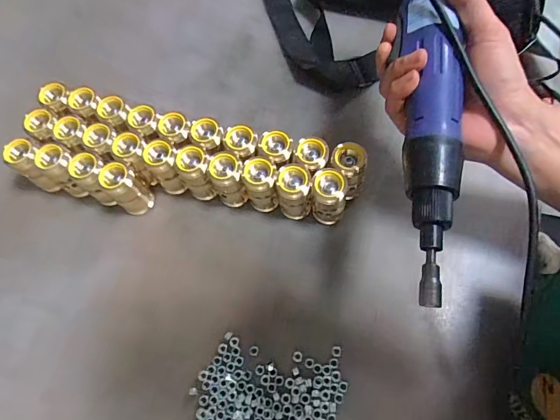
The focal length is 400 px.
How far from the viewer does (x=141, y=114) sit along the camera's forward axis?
39.5 cm

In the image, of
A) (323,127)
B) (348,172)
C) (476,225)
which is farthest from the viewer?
(323,127)

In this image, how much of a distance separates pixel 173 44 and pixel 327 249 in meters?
0.31

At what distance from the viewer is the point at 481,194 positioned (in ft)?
1.24

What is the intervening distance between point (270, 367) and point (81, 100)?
1.025 ft

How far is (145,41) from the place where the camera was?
486mm

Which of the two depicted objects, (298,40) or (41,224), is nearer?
(41,224)

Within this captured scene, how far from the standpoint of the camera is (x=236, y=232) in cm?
39.3

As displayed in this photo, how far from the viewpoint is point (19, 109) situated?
1.525ft

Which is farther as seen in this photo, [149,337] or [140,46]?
[140,46]

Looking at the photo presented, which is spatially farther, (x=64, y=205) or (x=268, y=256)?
(x=64, y=205)

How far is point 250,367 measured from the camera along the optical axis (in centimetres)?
35.6

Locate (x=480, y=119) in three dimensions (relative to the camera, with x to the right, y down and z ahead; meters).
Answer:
(0.137, -0.062, 0.267)

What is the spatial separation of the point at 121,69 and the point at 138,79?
2.5cm

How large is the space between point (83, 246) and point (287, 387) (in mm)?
236

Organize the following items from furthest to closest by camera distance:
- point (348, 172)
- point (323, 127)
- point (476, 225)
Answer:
point (323, 127)
point (476, 225)
point (348, 172)

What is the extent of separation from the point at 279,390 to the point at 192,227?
0.17m

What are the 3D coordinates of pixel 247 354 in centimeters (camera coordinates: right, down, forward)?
(-2.8, 12.6, 36.2)

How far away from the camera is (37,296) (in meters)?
0.39

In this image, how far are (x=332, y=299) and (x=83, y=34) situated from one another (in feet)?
1.43

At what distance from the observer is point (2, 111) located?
18.39 inches

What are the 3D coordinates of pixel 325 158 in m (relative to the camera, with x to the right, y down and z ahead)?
(0.043, -0.049, 0.379)

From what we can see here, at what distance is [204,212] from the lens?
0.41 metres
